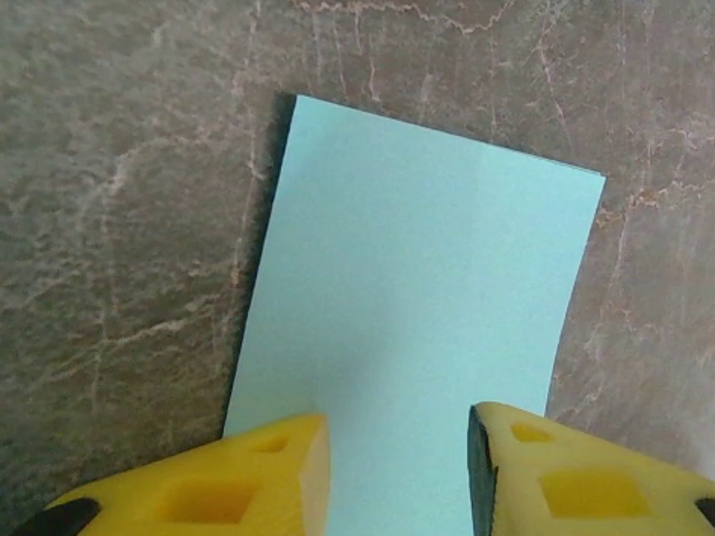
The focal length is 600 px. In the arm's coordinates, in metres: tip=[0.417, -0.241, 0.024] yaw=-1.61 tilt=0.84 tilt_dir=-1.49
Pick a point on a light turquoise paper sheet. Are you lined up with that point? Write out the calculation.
Light turquoise paper sheet: at (420, 255)
Where the gripper would land if lowered straight down: (351, 407)
Gap right in the picture: about 0.017 m
Gap up in the picture: about 0.022 m
Picture right, in the arm's axes = (cos(yaw), sin(yaw)) = (cos(-1.61), sin(-1.61)) = (-0.039, -0.999)
Picture up, in the arm's axes = (-sin(yaw), cos(yaw)) = (0.999, -0.039)
Move = gap right * picture right + gap up * picture up = 0.017 * (-0.039, -0.999) + 0.022 * (0.999, -0.039) = (0.021, -0.018) m
Goal = tip + move = (0.417, -0.241) + (0.021, -0.018) = (0.438, -0.259) m
Length of the move = sqrt(0.021^2 + (-0.018)^2) = 0.028 m
Lined up (within 0.02 m)? 0.028 >= 0.02, so no
